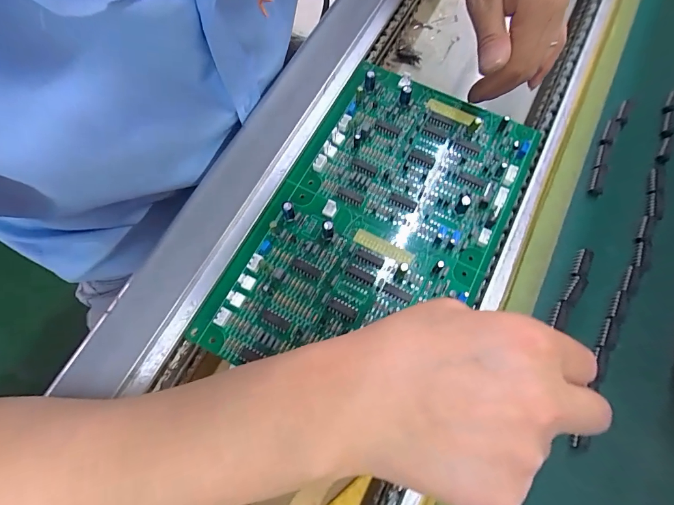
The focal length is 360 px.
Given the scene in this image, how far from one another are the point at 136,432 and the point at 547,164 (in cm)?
28.3

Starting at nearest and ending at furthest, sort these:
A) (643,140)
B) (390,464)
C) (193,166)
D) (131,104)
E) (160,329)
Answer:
(390,464) < (131,104) < (160,329) < (193,166) < (643,140)

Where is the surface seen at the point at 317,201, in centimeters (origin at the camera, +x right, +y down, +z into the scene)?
(-1.4, -3.6, 25.3)

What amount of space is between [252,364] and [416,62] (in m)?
0.415

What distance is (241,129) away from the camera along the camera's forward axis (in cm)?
26.1

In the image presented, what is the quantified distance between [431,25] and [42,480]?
1.762 ft

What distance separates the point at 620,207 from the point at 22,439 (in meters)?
0.347

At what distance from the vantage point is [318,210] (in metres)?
0.250

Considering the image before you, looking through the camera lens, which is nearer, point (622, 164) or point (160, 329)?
point (160, 329)

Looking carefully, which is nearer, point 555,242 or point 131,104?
point 131,104

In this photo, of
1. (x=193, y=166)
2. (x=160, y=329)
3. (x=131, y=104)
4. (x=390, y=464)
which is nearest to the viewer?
(x=390, y=464)

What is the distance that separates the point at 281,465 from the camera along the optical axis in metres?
0.127

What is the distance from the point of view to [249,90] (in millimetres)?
257

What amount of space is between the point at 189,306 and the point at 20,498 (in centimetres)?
11.1

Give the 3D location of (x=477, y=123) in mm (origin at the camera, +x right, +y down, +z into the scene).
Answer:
(99, -92, 259)

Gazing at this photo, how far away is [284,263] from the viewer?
237 mm

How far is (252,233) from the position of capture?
24.3cm

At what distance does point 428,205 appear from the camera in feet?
0.828

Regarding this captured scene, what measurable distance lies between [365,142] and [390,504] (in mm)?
228

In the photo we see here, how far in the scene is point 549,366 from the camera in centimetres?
13.5

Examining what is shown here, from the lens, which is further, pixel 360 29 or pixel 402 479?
pixel 360 29

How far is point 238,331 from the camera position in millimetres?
222

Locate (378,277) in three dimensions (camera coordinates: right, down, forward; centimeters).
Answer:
(2.7, 1.6, 23.4)
